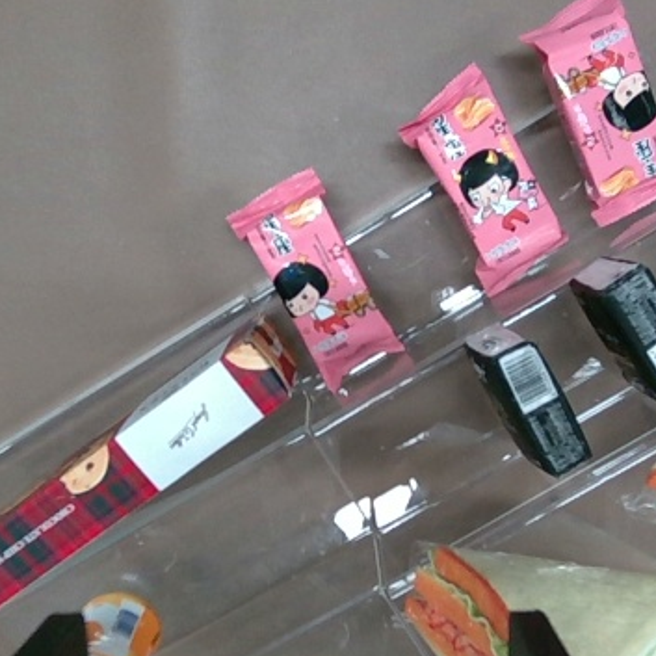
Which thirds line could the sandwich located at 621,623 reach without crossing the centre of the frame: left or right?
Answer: right
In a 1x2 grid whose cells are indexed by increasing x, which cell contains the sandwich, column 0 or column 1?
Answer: column 1
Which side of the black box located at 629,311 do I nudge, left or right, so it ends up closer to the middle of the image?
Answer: right
